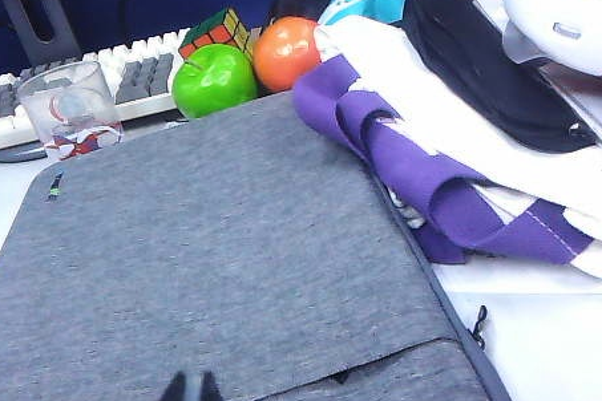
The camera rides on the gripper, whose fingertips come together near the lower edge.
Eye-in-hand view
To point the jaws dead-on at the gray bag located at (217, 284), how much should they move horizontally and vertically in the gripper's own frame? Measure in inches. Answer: left: 0.6 in / down: 6.8 in
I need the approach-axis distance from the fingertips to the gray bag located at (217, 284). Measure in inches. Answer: 7.8 in
